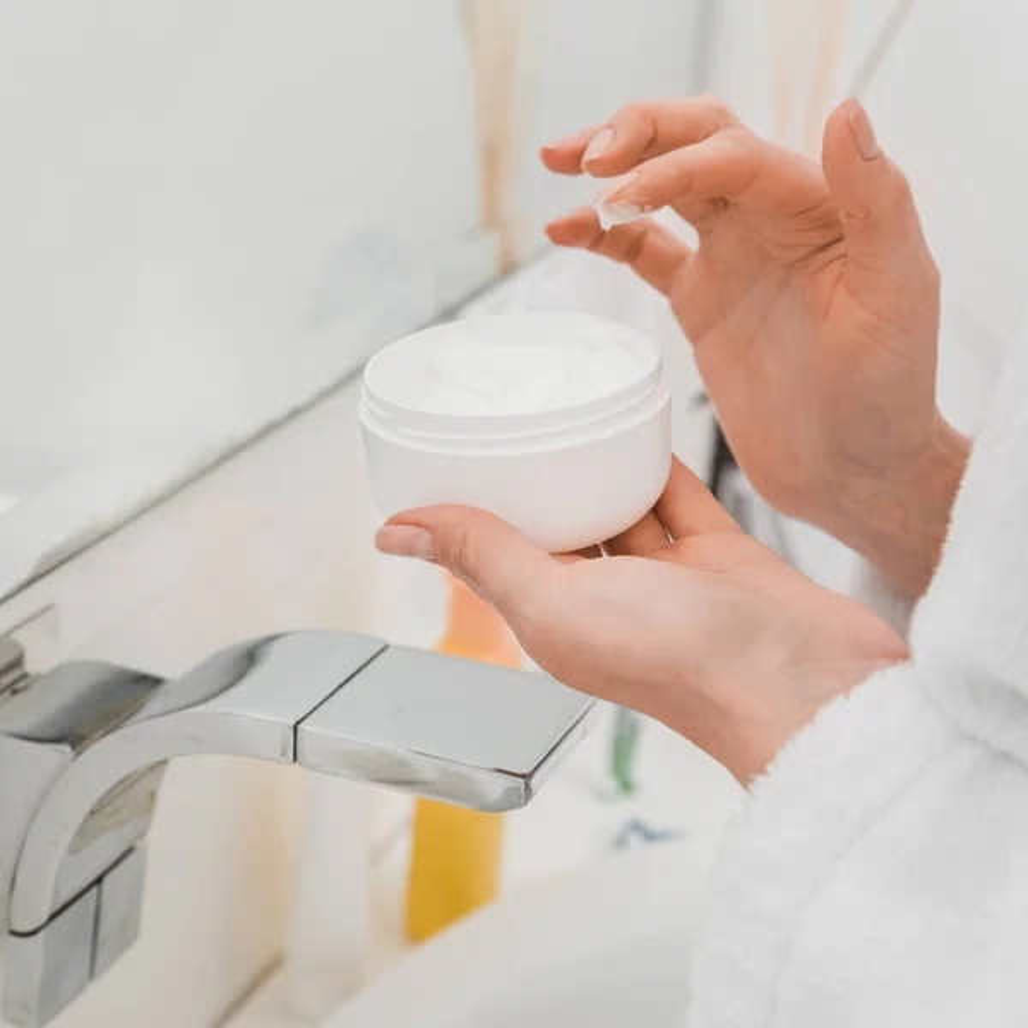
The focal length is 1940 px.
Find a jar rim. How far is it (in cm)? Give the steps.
Location: (523, 418)
Endpoints: (362, 405), (660, 374)
Span in pixels = √((660 − 362)² + (405 − 374)²) = 300 px
Real span ≈ 8.7 cm
Depth = focal length × real span ÷ span in pixels = 1940 × 8.7 ÷ 300 = 56.3 cm
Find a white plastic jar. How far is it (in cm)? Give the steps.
Location: (521, 422)
Endpoints: (360, 412), (669, 436)
Span in pixels = √((669 − 360)² + (436 − 412)²) = 310 px
Real span ≈ 9.2 cm
Depth = focal length × real span ÷ span in pixels = 1940 × 9.2 ÷ 310 = 57.6 cm
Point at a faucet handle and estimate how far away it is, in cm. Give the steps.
Location: (444, 729)
Endpoints: (297, 729), (585, 732)
Span in pixels = √((585 − 297)² + (732 − 729)²) = 288 px
Real span ≈ 8.6 cm
Depth = focal length × real span ÷ span in pixels = 1940 × 8.6 ÷ 288 = 57.9 cm
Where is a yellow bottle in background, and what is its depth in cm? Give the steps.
Location: (448, 828)
Endpoints: (441, 931), (482, 602)
Span in pixels = √((482 − 441)² + (931 − 602)²) = 332 px
Real span ≈ 14.1 cm
Depth = focal length × real span ÷ span in pixels = 1940 × 14.1 ÷ 332 = 82.4 cm
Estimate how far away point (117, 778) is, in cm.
60.5
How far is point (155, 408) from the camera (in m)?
0.66
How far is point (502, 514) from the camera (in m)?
0.57
